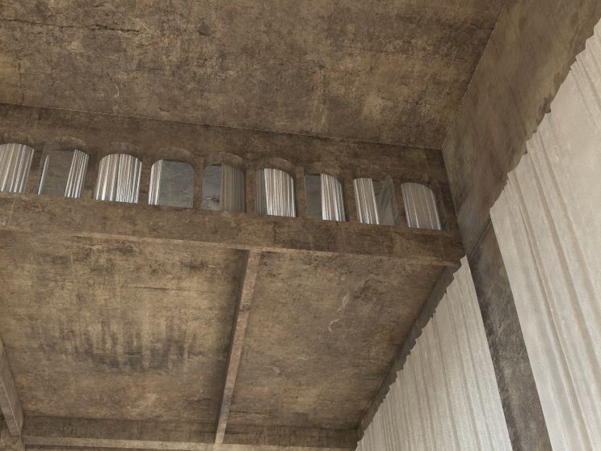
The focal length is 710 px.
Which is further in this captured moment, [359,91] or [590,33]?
[359,91]

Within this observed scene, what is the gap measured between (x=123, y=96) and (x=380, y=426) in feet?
27.7

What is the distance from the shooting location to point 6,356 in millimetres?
14340

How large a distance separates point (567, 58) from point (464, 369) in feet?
15.3

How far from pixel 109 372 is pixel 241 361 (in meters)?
2.90

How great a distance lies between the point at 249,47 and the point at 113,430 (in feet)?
31.3

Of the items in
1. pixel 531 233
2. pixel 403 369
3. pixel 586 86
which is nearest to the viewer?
pixel 586 86

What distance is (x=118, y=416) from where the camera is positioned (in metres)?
16.5

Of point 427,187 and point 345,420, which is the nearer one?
point 427,187

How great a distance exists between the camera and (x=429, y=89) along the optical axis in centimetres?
1284

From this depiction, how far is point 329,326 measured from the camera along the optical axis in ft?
46.3

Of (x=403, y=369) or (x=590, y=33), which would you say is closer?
(x=590, y=33)

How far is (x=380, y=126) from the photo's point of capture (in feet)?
43.8

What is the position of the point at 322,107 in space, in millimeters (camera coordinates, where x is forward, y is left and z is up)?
(12984, -384, 2032)

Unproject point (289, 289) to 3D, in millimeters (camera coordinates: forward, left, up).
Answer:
(13164, 202, -1188)

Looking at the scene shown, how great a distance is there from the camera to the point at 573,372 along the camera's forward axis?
8.07 meters

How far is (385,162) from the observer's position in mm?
13288

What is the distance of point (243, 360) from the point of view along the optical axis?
48.9 feet

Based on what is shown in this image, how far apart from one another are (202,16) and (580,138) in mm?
6035

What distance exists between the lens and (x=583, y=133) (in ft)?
28.4

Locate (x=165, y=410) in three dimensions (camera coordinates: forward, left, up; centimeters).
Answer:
(1637, 322, -437)

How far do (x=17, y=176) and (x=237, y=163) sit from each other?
3.68 m

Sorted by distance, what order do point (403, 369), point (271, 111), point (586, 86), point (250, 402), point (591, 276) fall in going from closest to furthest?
point (591, 276) → point (586, 86) → point (271, 111) → point (403, 369) → point (250, 402)
